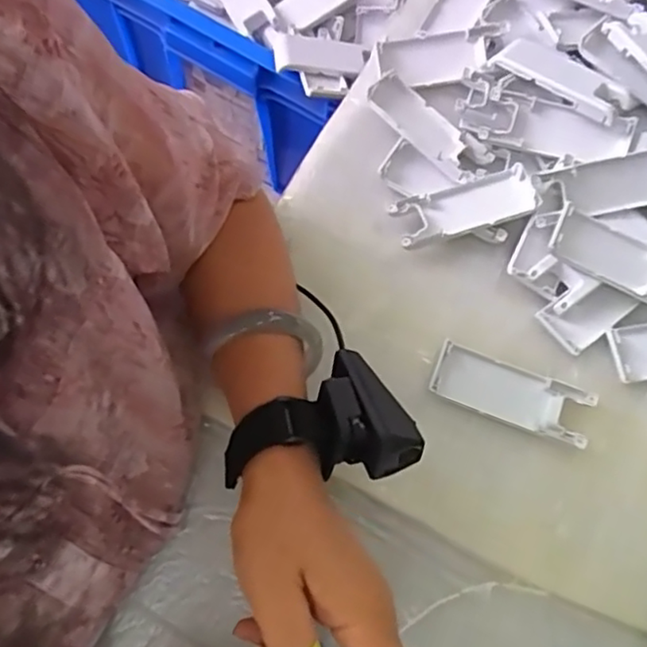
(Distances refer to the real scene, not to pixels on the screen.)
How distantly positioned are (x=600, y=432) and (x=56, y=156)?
0.355 metres

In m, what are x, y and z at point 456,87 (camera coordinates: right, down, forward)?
(0.104, -0.184, 0.487)

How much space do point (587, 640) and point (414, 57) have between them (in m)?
0.422

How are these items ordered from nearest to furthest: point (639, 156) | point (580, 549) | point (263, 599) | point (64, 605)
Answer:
point (263, 599) < point (64, 605) < point (580, 549) < point (639, 156)

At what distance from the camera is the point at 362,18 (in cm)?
57.9

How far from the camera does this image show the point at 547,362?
421 mm

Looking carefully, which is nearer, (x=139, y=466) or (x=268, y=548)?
(x=268, y=548)

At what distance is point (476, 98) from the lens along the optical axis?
1.599 ft

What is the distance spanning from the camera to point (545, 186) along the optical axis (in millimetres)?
441

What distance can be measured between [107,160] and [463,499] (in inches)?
11.46

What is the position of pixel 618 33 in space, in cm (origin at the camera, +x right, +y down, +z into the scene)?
(22.0, -21.6, 46.4)

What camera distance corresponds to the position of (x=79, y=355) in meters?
0.282

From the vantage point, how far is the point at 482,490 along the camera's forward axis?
40.0 centimetres

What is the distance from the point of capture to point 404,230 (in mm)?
458

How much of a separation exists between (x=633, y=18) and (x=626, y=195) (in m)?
0.149

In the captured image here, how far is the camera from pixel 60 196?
25.1 cm

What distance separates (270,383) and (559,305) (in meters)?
0.214

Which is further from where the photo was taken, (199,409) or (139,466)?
(199,409)

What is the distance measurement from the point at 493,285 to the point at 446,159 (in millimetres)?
101

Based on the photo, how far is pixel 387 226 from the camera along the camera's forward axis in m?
0.457

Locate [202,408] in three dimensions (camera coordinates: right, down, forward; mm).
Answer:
(-79, 55, 409)

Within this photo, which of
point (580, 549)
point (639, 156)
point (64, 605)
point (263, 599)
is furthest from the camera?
point (639, 156)
